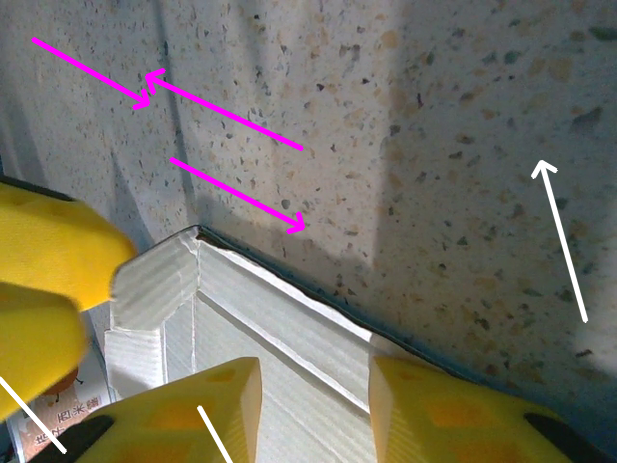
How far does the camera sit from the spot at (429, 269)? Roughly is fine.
80 mm.
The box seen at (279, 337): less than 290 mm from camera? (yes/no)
Yes.
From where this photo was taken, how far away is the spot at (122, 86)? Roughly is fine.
170 mm.
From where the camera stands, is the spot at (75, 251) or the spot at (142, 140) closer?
The spot at (75, 251).
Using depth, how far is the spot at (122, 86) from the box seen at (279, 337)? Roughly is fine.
134 mm.
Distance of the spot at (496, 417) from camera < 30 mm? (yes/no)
No.
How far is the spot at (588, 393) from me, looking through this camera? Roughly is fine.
64 mm.
